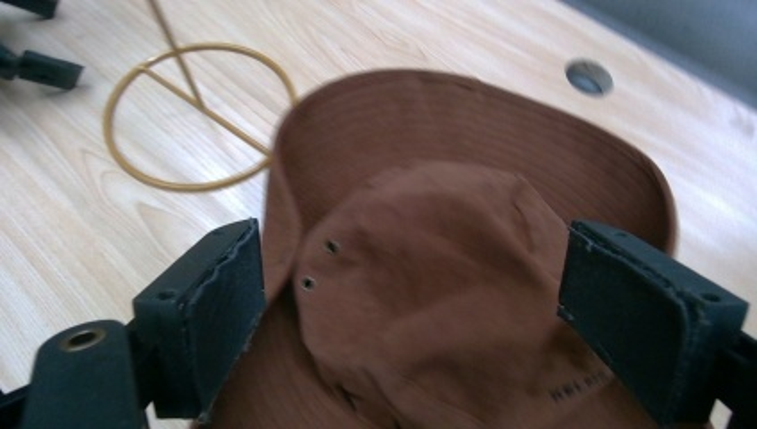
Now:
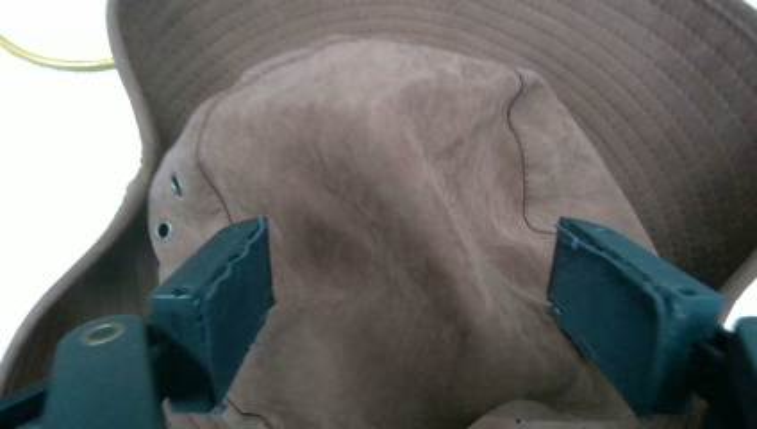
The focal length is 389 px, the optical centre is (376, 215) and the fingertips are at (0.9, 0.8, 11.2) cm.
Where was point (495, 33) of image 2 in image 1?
[480, 156]
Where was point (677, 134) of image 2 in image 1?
[603, 209]
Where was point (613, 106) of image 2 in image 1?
[561, 195]
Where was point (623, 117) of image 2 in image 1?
[569, 201]
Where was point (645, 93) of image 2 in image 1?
[578, 187]
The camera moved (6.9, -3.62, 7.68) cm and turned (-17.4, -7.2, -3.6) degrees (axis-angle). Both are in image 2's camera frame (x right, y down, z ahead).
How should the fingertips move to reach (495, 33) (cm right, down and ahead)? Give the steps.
Same point in image 1: (480, 156)
Lens distortion: small
With the camera's turn undone = (480, 156) rotated by (17.4, 7.2, 3.6) degrees = (557, 29)
Shift in x = 557 - 495 = 62 px
Pixels from centre = 557 - 376 = 181 px
Depth = (focal length · move right - pixels from centre · move ahead) / shift = (389 · 6.9 - 181 · 7.68) / 62 = (2684.1 - 1390.08) / 62 = 1294.02 / 62 = 20.9 cm
Right of the camera = (x - centre x) · depth / focal length = (495 - 376) · 20.9 / 389 = 6.4 cm
Down from the camera = (y - centre y) · depth / focal length = (33 - 215) · 20.9 / 389 = -9.8 cm
Offset = (right, down, depth) - fingertips = (6.4, -9.8, 20.9) - (0.9, 0.8, 11.2) = (5.5, -10.6, 9.7) cm
Between the fingers? no
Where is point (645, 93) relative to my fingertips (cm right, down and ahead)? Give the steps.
Same point in image 1: (578, 187)
Lens distortion: small
With the camera's turn undone = (578, 187) rotated by (17.4, 7.2, 3.6) degrees = (668, 71)
Shift in x = 668 - 645 = 23 px
Pixels from centre = 668 - 376 = 292 px
Depth = (focal length · move right - pixels from centre · move ahead) / shift = (389 · 6.9 - 292 · 7.68) / 23 = (2684.1 - 2242.56) / 23 = 441.54 / 23 = 19.2 cm
Right of the camera = (x - centre x) · depth / focal length = (645 - 376) · 19.2 / 389 = 13.3 cm
Down from the camera = (y - centre y) · depth / focal length = (93 - 215) · 19.2 / 389 = -6.0 cm
Offset = (right, down, depth) - fingertips = (13.3, -6.0, 19.2) - (0.9, 0.8, 11.2) = (12.4, -6.8, 8.0) cm
Between the fingers? no
